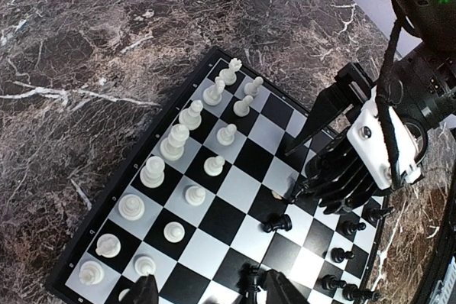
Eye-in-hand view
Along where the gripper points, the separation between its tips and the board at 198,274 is 71 millimetres.
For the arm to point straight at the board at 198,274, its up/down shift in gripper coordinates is 81 millimetres down.
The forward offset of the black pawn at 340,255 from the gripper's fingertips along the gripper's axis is 96 millimetres.
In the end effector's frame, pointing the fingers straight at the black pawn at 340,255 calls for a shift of 129 millimetres to the right and 98 millimetres down.
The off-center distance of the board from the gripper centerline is 9 millimetres to the left.
